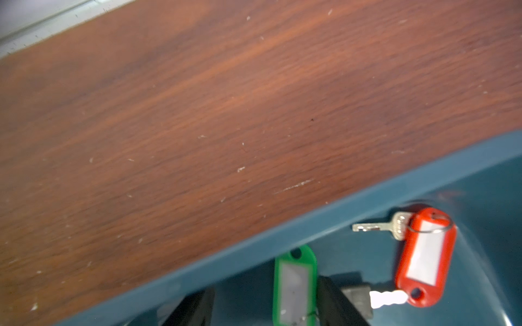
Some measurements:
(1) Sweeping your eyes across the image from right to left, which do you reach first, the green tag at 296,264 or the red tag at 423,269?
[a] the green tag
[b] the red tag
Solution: b
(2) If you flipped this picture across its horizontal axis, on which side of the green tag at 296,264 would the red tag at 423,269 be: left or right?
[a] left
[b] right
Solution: b
